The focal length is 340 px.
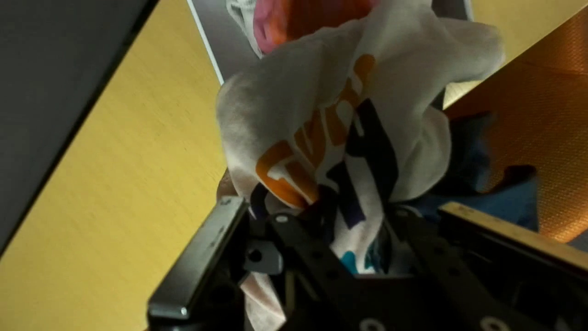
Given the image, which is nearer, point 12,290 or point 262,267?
point 262,267

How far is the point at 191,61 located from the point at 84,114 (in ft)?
1.19

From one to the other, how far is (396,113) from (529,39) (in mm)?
436

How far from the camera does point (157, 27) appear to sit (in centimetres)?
61.8

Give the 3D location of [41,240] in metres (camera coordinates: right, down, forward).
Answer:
(-0.700, 0.205, 0.934)

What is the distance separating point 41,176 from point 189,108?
54.3cm

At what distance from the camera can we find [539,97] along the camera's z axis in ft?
1.87

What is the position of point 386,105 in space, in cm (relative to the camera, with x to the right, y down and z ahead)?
(4.3, -2.9, 15.9)

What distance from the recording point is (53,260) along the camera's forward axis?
0.95m

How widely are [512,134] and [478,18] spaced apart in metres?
0.23

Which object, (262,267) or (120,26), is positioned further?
(120,26)

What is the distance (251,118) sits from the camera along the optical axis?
0.16 m

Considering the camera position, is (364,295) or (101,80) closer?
(364,295)

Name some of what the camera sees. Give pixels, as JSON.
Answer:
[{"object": "pink garment", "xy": [269, 27]}]

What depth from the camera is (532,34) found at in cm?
45.9

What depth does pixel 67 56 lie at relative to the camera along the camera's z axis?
66.9 centimetres

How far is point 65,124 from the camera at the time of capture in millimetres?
806

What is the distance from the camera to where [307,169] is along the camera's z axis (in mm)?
159
